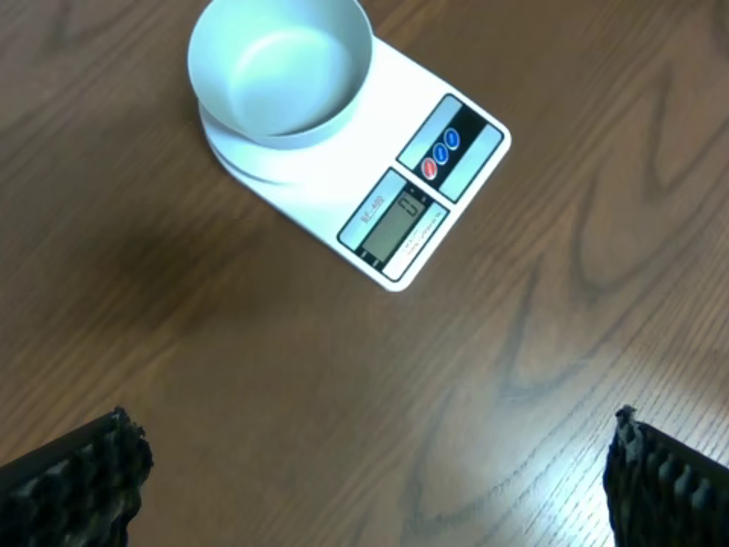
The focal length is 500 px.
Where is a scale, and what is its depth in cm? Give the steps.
Location: (378, 189)
Edges: (290, 218), (408, 58)
Size in the image = sqrt((408 - 290)^2 + (218 - 58)^2) = 199 px
Physical size ≈ 15.3 cm
Depth = focal length * physical size / size in the image = 500 * 15.3 / 199 = 38.4 cm
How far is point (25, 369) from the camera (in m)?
0.37
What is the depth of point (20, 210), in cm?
39.2
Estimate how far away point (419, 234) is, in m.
0.36
